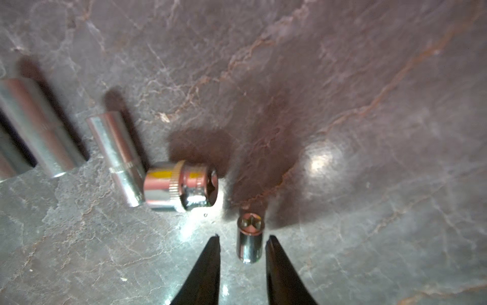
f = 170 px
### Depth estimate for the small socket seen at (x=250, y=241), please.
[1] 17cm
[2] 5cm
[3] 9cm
3

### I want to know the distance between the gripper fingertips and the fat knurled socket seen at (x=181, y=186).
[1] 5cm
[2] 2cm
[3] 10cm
1

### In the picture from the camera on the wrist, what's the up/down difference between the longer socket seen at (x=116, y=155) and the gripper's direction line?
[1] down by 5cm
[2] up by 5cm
2

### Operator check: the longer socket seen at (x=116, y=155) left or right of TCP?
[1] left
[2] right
1

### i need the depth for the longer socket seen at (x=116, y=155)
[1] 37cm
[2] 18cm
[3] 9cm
3

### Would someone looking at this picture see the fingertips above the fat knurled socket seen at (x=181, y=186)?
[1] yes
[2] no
2

